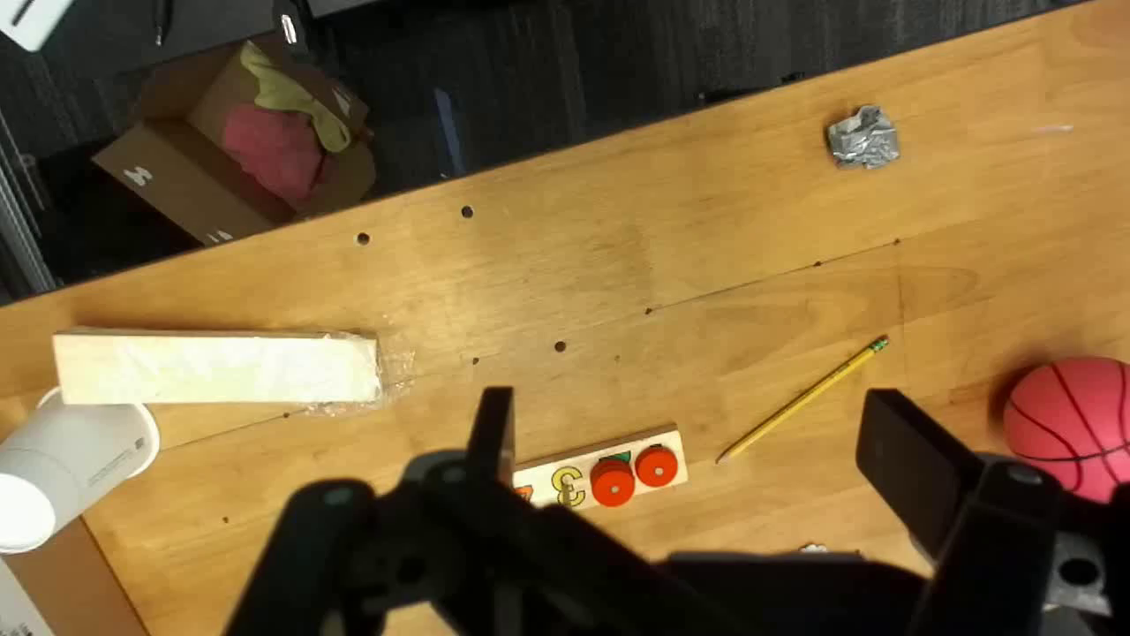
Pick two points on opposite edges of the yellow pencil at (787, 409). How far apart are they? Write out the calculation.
Actual span: about 18.2 cm
Endpoints: (716, 462), (887, 338)
Apparent span = sqrt((887 - 716)^2 + (462 - 338)^2) = 211 px
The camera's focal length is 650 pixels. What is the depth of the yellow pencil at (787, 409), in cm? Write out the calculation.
Distance = focal length * actual span / apparent span = 650 * 18.2 / 211 = 56.1 cm
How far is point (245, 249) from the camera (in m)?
0.48
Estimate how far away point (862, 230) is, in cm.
52.2
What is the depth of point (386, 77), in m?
1.34
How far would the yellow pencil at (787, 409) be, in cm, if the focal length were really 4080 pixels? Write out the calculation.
Distance = focal length * actual span / apparent span = 4080 * 18.2 / 211 = 351.9 cm
